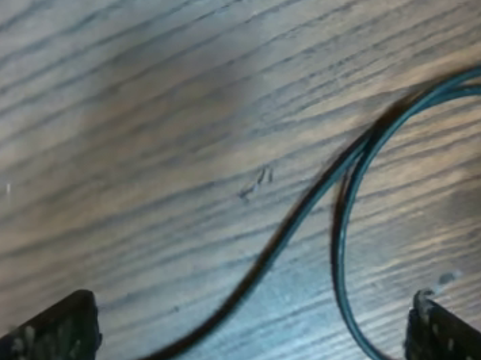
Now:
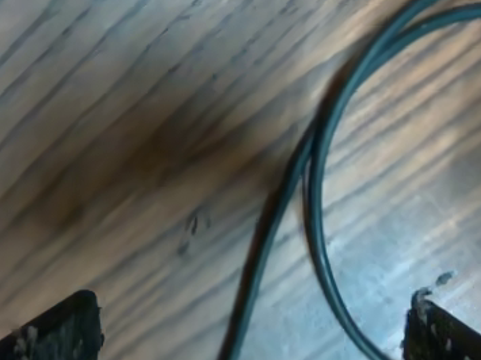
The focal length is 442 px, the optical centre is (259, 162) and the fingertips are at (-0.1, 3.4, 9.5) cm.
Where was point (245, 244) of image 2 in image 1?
[290, 204]
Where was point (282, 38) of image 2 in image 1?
[368, 64]
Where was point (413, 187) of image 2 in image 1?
[420, 204]
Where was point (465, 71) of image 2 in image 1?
out of view
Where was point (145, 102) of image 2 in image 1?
[260, 76]
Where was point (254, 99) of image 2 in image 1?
[333, 100]
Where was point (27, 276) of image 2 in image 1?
[126, 175]
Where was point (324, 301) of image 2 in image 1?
[329, 269]
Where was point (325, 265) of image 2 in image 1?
[342, 241]
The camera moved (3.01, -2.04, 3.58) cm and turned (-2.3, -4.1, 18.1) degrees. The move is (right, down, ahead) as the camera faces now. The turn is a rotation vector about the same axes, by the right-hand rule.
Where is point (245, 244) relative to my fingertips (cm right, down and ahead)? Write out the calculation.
Match in image 1: (290, 204)
Lens distortion: small
With the camera's turn undone = (290, 204) rotated by (2.3, 4.1, -18.1) degrees = (330, 170)
Shift in x = 330 - 245 = 85 px
Pixels from centre = 330 - 259 = 71 px
Depth = (focal length · move right - pixels from centre · move ahead) / shift = (442 · 3.01 - 71 · 3.58) / 85 = (1330.42 - 254.18) / 85 = 1076.24 / 85 = 12.7 cm
Right of the camera = (x - centre x) · depth / focal length = (245 - 259) · 12.7 / 442 = -0.4 cm
Down from the camera = (y - centre y) · depth / focal length = (244 - 162) · 12.7 / 442 = 2.4 cm
From the fingertips = (right, down, depth) - fingertips = (-0.4, 2.4, 12.7) - (-0.1, 3.4, 9.5) = (-0.3, -1.0, 3.2) cm
Would closing now pinch that exact spot? no
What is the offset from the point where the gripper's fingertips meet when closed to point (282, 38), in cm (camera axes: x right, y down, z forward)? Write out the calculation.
Match in image 1: (368, 64)
Lens distortion: small
With the camera's turn undone = (368, 64) rotated by (2.3, 4.1, -18.1) degrees = (363, 9)
Shift in x = 363 - 282 = 81 px
Pixels from centre = 363 - 259 = 104 px
Depth = (focal length · move right - pixels from centre · move ahead) / shift = (442 · 3.01 - 104 · 3.58) / 81 = (1330.42 - 372.32) / 81 = 958.1 / 81 = 11.8 cm
Right of the camera = (x - centre x) · depth / focal length = (282 - 259) · 11.8 / 442 = 0.6 cm
Down from the camera = (y - centre y) · depth / focal length = (38 - 162) · 11.8 / 442 = -3.3 cm
From the fingertips = (right, down, depth) - fingertips = (0.6, -3.3, 11.8) - (-0.1, 3.4, 9.5) = (0.7, -6.7, 2.3) cm
Would closing now pinch that exact spot? no
